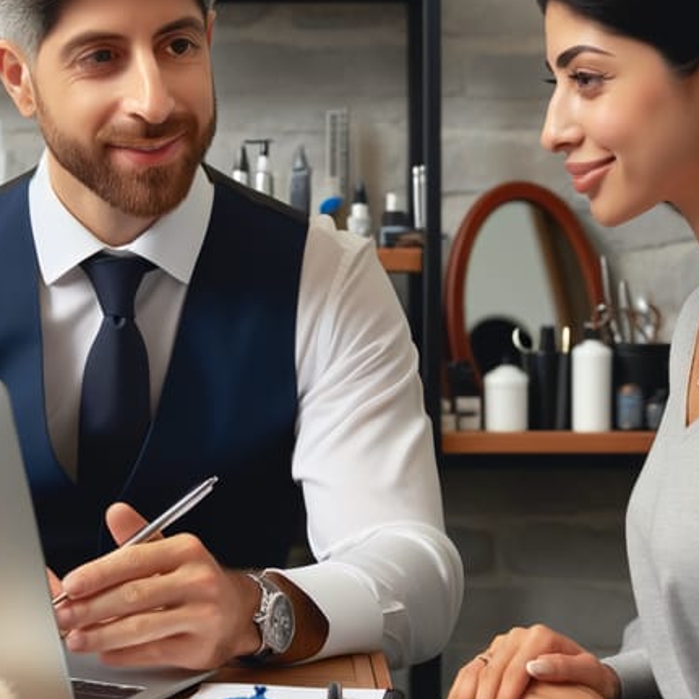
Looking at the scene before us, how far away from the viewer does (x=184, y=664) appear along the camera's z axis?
105 cm

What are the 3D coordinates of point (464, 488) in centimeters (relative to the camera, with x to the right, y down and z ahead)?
(21, 26, 260)

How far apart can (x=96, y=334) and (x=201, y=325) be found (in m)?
0.12

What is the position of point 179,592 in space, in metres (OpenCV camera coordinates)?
(-0.13, 0.18, 1.04)

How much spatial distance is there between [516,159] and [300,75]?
1.38 feet

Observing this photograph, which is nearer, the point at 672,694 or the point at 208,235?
the point at 672,694

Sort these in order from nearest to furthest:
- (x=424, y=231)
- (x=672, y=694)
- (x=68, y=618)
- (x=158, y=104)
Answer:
(x=68, y=618) → (x=672, y=694) → (x=158, y=104) → (x=424, y=231)

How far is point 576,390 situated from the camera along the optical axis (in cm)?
235

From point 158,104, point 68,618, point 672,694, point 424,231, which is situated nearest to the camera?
point 68,618

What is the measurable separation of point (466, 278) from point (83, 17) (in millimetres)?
1147

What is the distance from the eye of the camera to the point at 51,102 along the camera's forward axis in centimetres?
152

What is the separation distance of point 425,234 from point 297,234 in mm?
674

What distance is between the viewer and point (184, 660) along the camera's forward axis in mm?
1051

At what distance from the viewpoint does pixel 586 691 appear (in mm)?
1199

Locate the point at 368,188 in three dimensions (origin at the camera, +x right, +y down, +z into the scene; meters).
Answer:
(0.04, -0.29, 2.54)

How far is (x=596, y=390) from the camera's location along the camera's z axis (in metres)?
2.34

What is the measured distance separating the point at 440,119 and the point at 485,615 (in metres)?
0.92

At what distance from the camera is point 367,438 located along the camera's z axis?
1.53 metres

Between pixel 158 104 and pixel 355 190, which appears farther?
pixel 355 190

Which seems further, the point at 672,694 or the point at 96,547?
the point at 96,547

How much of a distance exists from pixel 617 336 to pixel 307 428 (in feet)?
3.50

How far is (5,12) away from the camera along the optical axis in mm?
1522

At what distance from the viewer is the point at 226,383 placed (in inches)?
60.5
